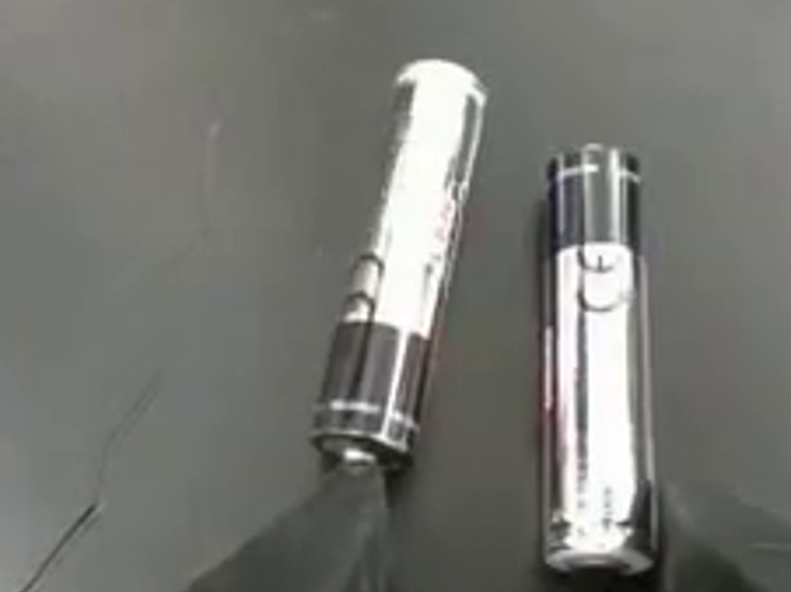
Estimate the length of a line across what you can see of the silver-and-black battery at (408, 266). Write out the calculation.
True span ~ 1.0 cm
Endpoints: (360, 255), (449, 277)
Span in pixels = sqrt((449 - 360)**2 + (277 - 255)**2) = 92 px
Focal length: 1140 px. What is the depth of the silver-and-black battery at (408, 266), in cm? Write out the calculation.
Depth = focal length * true span / span in pixels = 1140 * 1.0 / 92 = 12.4 cm
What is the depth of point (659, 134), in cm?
14.1
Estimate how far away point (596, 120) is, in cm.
14.2
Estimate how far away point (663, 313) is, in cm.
13.1
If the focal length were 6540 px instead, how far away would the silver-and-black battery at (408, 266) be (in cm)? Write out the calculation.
Depth = focal length * true span / span in pixels = 6540 * 1.0 / 92 = 71.1 cm
